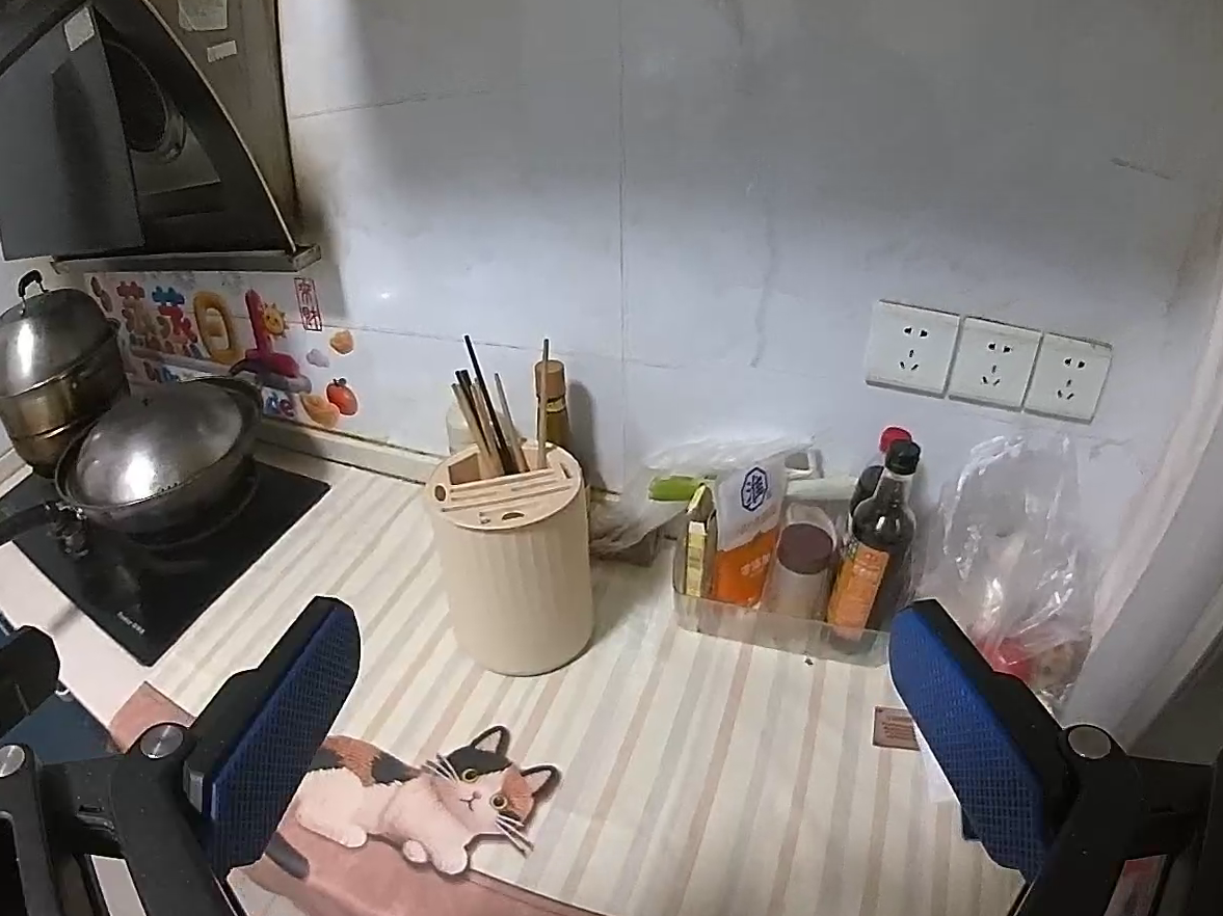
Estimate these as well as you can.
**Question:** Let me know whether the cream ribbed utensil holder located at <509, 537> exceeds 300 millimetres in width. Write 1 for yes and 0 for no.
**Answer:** 0

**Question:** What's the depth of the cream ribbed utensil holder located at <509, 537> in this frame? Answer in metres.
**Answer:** 0.519

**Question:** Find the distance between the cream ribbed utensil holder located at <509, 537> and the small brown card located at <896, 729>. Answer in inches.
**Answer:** 16.7

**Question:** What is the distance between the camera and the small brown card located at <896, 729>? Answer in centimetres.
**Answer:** 54.4

